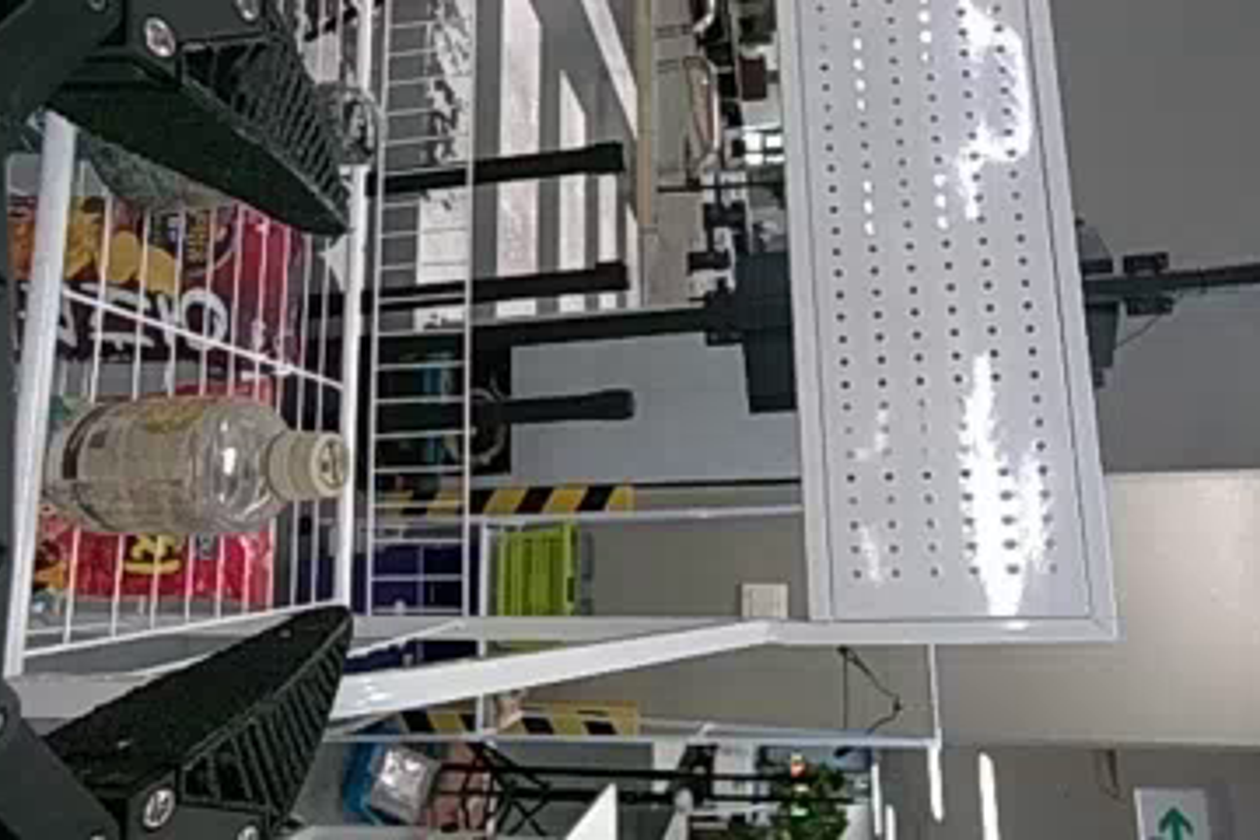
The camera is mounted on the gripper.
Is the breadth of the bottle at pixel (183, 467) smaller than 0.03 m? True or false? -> false
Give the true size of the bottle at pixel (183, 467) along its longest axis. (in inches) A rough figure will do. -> 5 in
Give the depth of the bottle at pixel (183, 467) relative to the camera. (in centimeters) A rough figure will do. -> 32 cm
